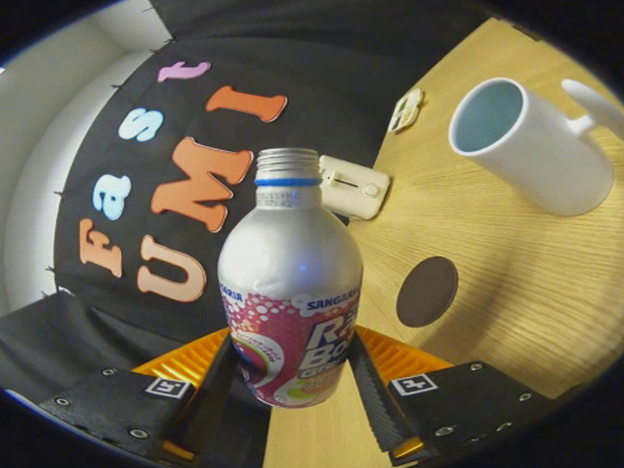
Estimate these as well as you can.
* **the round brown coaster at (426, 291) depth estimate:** 24.7 cm.
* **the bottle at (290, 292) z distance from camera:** 9.1 cm.
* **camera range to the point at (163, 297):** 88.9 cm.
